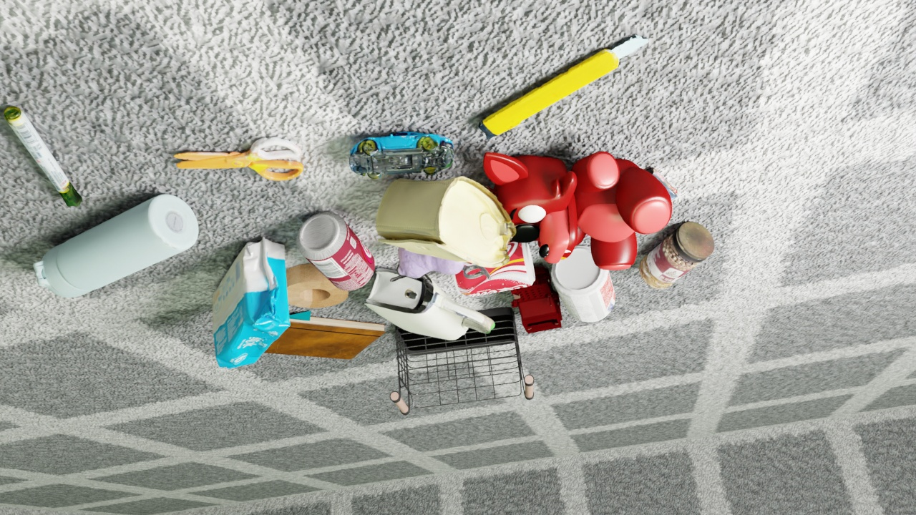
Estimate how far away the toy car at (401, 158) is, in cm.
66.0
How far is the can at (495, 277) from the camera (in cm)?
89.3
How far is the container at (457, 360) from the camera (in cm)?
115.7
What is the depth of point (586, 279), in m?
0.923
